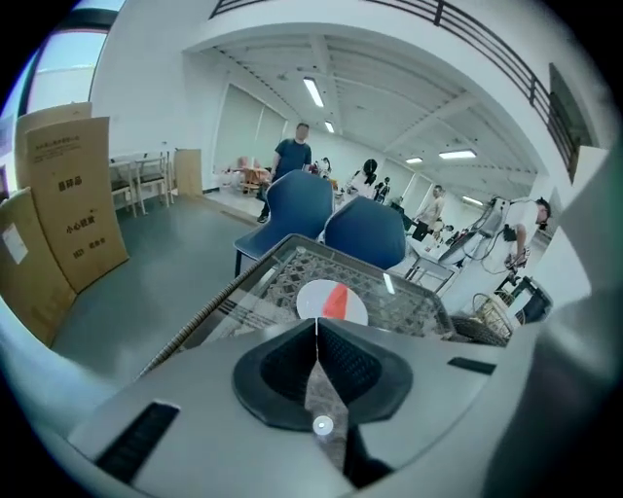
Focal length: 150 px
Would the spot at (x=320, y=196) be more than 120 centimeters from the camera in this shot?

no

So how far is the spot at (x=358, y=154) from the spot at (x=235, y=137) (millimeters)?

4007 millimeters

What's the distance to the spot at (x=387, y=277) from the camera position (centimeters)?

47.2 centimeters

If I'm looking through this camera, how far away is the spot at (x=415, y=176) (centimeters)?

447.2 centimeters

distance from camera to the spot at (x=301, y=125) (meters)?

1.889 meters

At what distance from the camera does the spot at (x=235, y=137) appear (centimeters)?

288.6 centimeters

